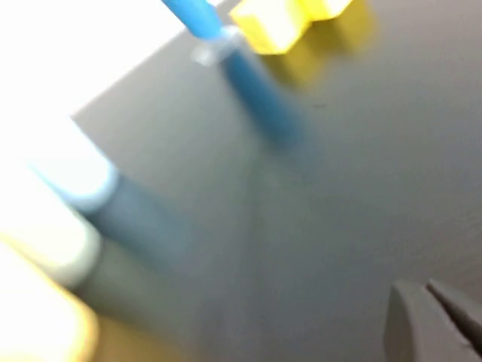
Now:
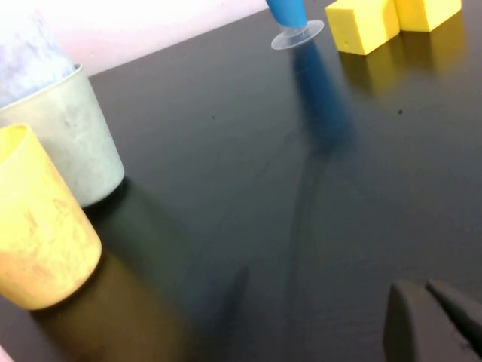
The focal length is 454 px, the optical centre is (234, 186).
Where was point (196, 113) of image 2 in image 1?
[145, 150]
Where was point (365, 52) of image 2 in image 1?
[283, 50]
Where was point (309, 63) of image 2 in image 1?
[238, 74]
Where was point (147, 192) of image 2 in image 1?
[113, 244]
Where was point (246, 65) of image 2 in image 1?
[183, 90]
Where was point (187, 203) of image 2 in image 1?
[151, 245]
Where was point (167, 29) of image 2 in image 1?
[106, 70]
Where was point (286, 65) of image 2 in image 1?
[218, 81]
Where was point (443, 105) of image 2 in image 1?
[362, 87]
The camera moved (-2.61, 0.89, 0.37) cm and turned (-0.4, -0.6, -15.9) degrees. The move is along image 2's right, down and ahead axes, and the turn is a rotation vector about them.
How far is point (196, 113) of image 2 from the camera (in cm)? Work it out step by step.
Same point in image 1: (145, 150)
Lens distortion: small
Corrected for the turn = (145, 150) rotated by (0.4, 0.6, 15.9) degrees = (163, 125)
Disparity in x = 163 - 196 = -33 px
Pixels from centre = 163 - 234 = -71 px
Depth = (focal length * move right - pixels from centre * move ahead) / disparity = (454 * (-2.61) - (-71) * 0.37) / (-33) = (-1184.94 - (-26.27)) / (-33) = -1158.67 / (-33) = 35.1 cm
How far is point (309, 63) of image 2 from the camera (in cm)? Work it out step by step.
Same point in image 1: (238, 74)
Lens distortion: small
Corrected for the turn = (238, 74) rotated by (0.4, 0.6, 15.9) degrees = (274, 77)
Disparity in x = 274 - 309 = -35 px
Pixels from centre = 274 - 234 = 40 px
Depth = (focal length * move right - pixels from centre * move ahead) / disparity = (454 * (-2.61) - 40 * 0.37) / (-35) = (-1184.94 - 14.8) / (-35) = -1199.74 / (-35) = 34.3 cm
